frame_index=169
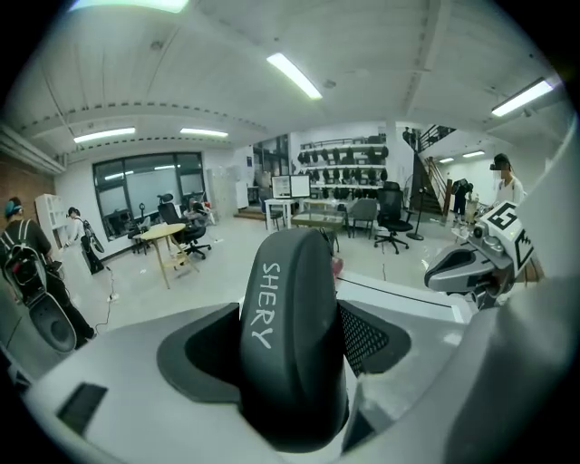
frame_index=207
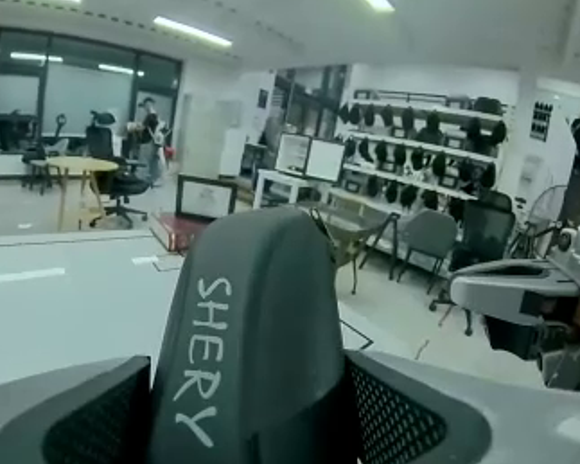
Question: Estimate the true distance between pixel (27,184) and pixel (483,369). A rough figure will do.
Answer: 19 ft

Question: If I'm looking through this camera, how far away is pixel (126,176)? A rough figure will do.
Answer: 8 ft

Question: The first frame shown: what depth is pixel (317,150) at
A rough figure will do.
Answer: 9 ft

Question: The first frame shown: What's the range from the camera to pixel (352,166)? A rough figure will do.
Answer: 8 ft

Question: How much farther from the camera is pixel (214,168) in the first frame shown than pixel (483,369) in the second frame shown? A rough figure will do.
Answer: 8 ft

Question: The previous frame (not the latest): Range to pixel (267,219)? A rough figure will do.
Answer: 10 ft

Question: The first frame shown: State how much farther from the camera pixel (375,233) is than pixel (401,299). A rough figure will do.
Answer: 8 ft

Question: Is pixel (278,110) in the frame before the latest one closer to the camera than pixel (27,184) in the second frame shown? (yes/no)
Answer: yes

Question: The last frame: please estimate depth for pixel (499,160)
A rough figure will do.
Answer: 8 ft

